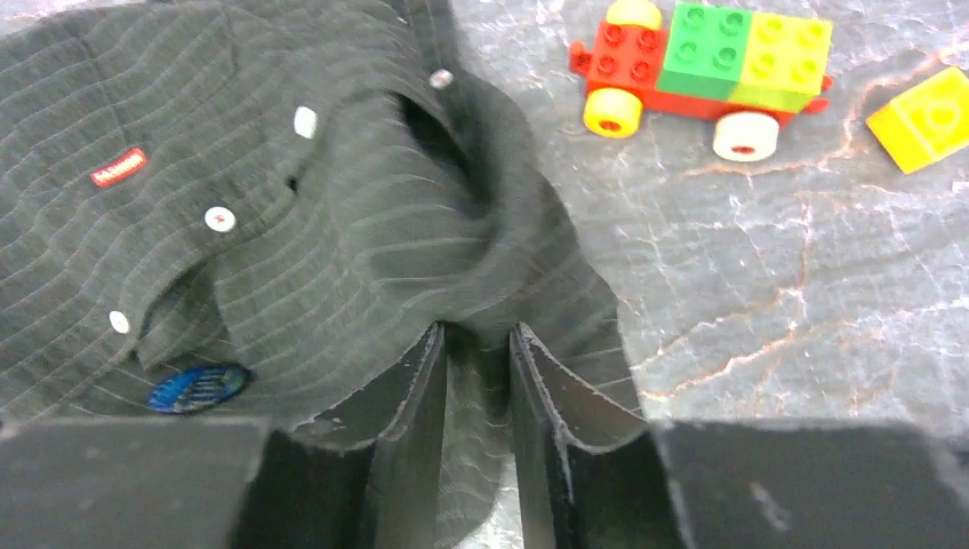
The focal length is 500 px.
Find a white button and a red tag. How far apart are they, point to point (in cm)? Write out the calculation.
White button: pixel (219, 217), depth ≈ 21.6 cm
Red tag: pixel (133, 160), depth ≈ 22.0 cm
Gap across the image ≈ 4.9 cm
Depth gap = 22.0 − 21.6 = 0.4 cm
Total distance = √(gap across the image² + depth gap²) = √(4.9² + 0.4²) = 4.9 cm
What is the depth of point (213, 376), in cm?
23.3
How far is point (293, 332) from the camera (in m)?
0.23
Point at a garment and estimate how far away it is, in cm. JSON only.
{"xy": [280, 200], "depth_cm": 21.5}
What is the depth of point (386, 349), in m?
0.20
